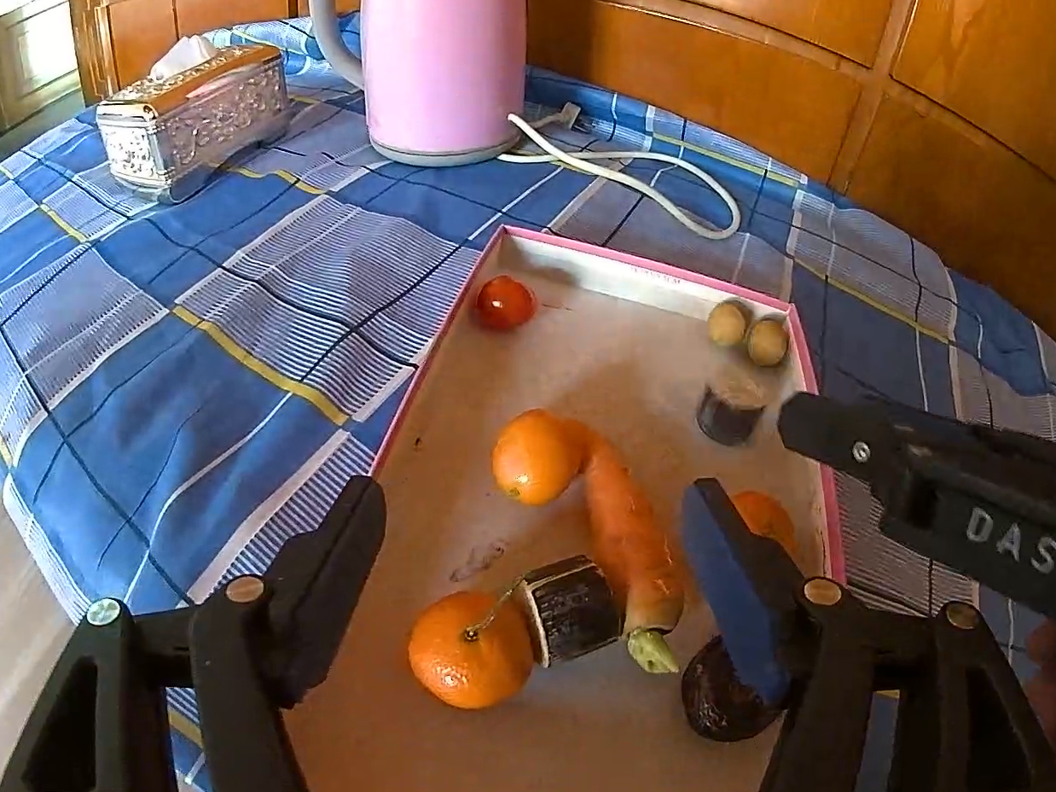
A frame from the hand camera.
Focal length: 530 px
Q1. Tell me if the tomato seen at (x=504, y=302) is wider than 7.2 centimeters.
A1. no

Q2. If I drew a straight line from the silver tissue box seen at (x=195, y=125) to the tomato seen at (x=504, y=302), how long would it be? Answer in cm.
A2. 33.0 centimeters

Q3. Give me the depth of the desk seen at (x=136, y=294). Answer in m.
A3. 0.278 meters

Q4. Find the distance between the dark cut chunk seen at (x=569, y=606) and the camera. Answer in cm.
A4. 15.0 centimeters

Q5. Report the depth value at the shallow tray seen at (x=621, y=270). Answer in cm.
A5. 30.5 centimeters

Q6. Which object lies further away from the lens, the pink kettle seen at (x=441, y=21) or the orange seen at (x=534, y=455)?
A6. the pink kettle

